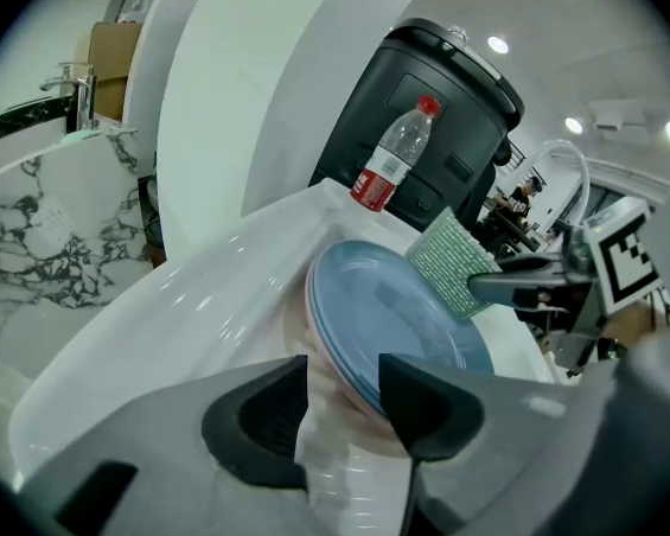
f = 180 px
[INFO] direct distance the surface at [294, 385]–the surface at [394, 205]: 59.1 centimetres.
[INFO] nearest to cam (the surface at [272, 368]|the surface at [383, 319]): The surface at [272, 368].
[INFO] the surface at [273, 129] z-depth: 17.6 centimetres.
[INFO] estimated 3D distance, the surface at [383, 319] to the surface at [402, 120]: 27.0 centimetres.
[INFO] farther of the surface at [402, 120] and the surface at [450, 355]: The surface at [402, 120].
[INFO] which nearer the surface at [394, 205] vs the surface at [294, 385]: The surface at [294, 385].
[INFO] direct distance the surface at [450, 355]–the surface at [272, 368]: 18.1 centimetres.
